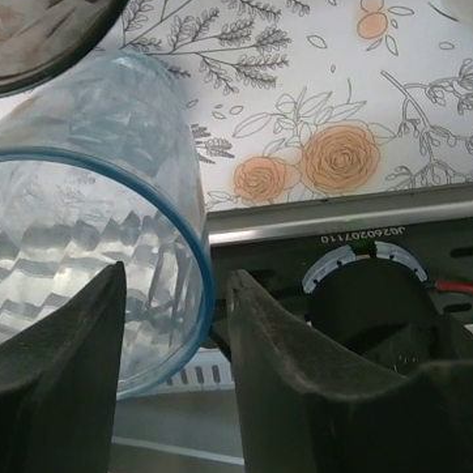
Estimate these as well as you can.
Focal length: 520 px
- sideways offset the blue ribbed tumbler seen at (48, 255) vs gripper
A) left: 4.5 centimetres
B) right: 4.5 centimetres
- A
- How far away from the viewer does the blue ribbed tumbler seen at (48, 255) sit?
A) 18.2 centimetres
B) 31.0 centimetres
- A
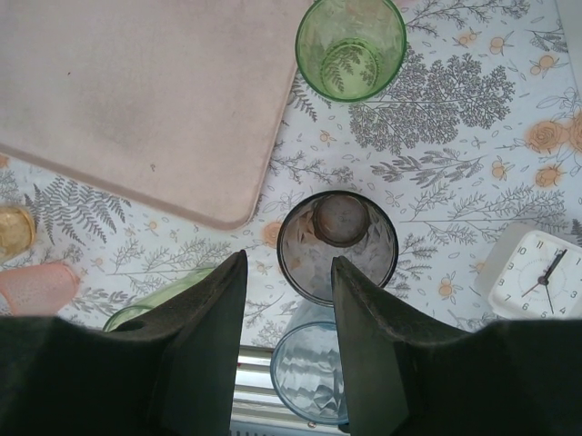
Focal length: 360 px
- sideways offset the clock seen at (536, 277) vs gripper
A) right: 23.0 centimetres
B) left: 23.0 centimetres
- A
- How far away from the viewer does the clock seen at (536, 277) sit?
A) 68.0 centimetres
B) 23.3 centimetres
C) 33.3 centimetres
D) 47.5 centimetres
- C
